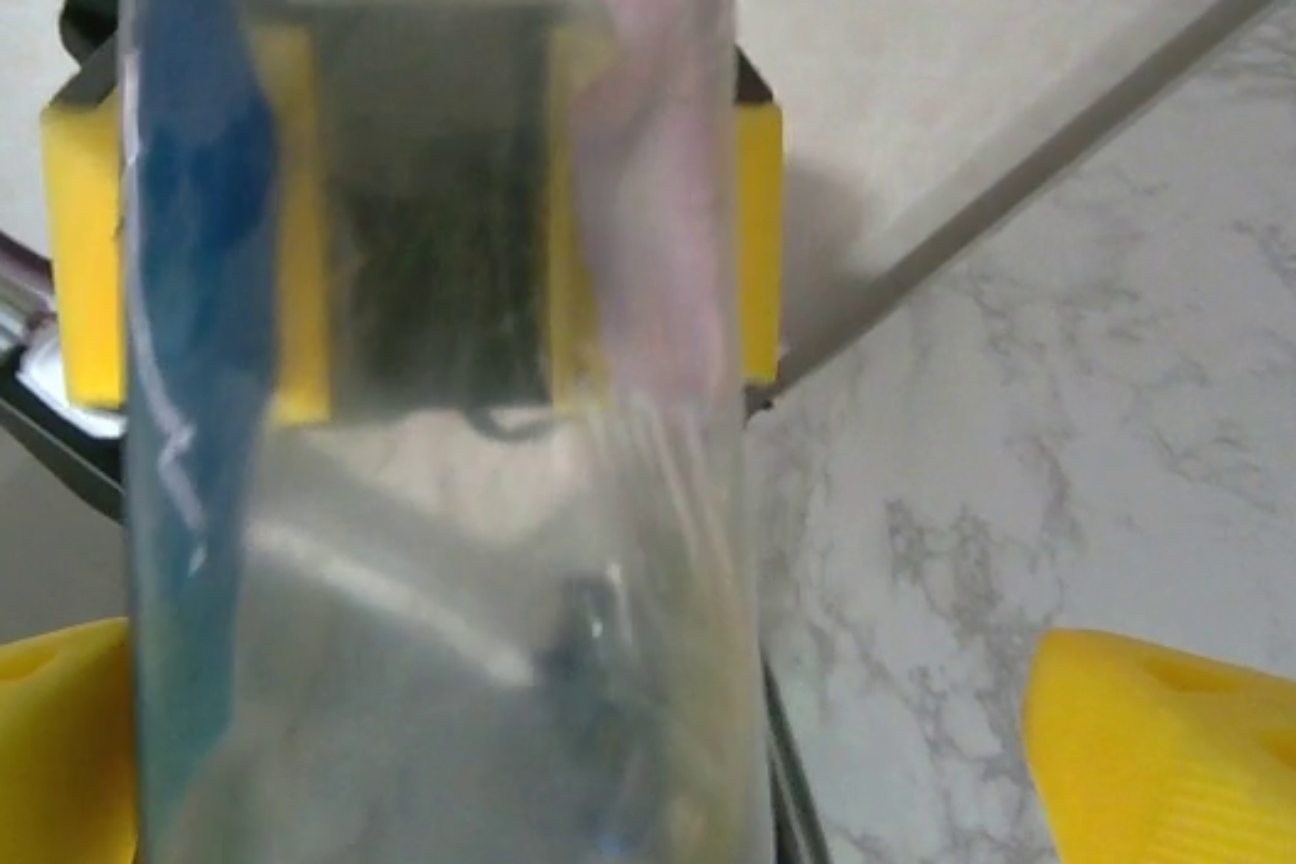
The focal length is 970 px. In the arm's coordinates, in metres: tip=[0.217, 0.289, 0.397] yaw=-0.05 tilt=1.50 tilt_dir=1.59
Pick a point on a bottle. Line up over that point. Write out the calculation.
Bottle: pixel (448, 630)
Going straight down, the gripper lands: below the picture
Error right in the picture: about 0.002 m
Error up in the picture: about -0.009 m (as if seen from straight overhead; perspective puts the point's pixel above the landing spot)
Picture right, in the arm's axes = (cos(yaw), sin(yaw)) = (cos(-0.05), sin(-0.05)) = (0.999, -0.050)
Picture up, in the arm's axes = (-sin(yaw), cos(yaw)) = (0.050, 0.999)
Move = error right * picture right + error up * picture up = 0.002 * (0.999, -0.050) + (-0.009) * (0.050, 0.999) = (0.002, -0.009) m
New position = tip + move = (0.217, 0.289) + (0.002, -0.009) = (0.219, 0.280) m
Length of the move = sqrt(0.002^2 + (-0.009)^2) = 0.009 m
Lined up already (within 0.02 m)? 0.009 < 0.02, so yes
